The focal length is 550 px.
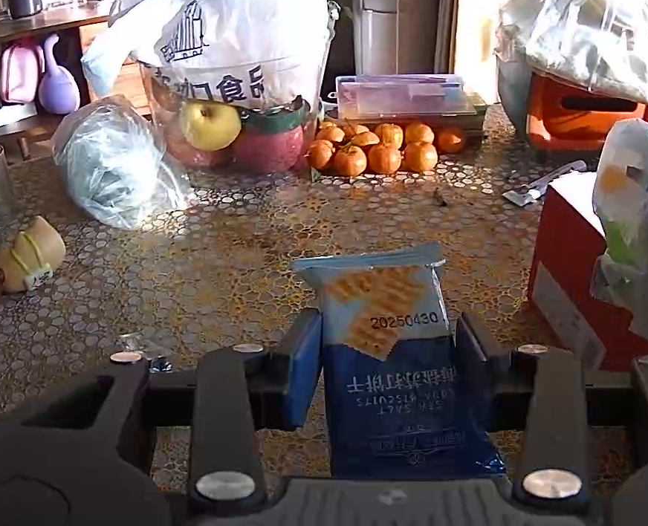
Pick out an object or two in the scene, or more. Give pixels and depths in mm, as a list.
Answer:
- patterned table (23, 362): 395 mm
- blue soda-biscuit packet (387, 326): 149 mm

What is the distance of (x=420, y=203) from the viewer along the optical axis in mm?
560

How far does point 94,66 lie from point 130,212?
0.156m

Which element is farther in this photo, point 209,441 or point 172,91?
point 172,91

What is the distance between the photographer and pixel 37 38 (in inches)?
59.90

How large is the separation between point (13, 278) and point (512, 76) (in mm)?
568

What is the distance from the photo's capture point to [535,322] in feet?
1.347

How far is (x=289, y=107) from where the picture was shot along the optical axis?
0.578 metres

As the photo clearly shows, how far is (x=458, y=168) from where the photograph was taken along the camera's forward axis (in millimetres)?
617

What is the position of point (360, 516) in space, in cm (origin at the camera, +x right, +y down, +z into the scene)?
(0.4, 3.0, 6.0)

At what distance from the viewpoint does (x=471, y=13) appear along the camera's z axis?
1.480m

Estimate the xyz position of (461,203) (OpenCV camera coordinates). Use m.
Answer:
(0.140, -0.060, 0.556)

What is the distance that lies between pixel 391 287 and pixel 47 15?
73.71 inches

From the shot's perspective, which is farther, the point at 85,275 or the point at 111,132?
the point at 111,132

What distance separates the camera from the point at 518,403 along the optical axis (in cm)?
9.3

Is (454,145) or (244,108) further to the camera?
(454,145)

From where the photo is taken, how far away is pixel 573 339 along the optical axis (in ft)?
1.199

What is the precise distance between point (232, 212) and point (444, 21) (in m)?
1.275
